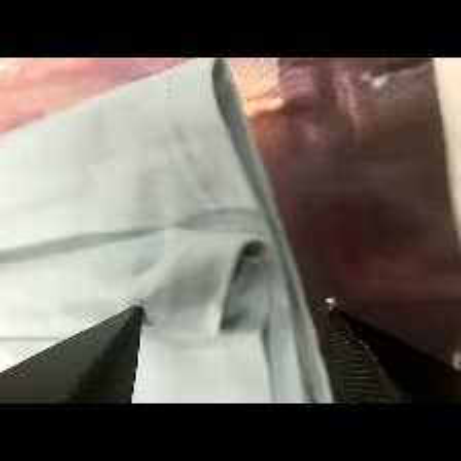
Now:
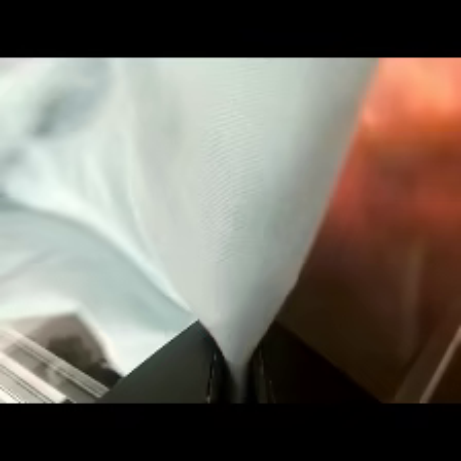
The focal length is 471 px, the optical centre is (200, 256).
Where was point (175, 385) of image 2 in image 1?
on the gripper
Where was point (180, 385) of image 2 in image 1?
on the gripper
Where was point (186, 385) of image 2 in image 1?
on the gripper
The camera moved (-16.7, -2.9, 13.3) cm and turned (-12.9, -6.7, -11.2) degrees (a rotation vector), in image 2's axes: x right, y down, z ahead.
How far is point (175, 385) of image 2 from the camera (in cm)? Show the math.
Match in image 1: it moves with the camera, so can't triangulate
Depth ≈ 11.0 cm
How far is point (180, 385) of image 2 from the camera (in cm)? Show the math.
Match in image 1: it moves with the camera, so can't triangulate
Depth ≈ 11.1 cm
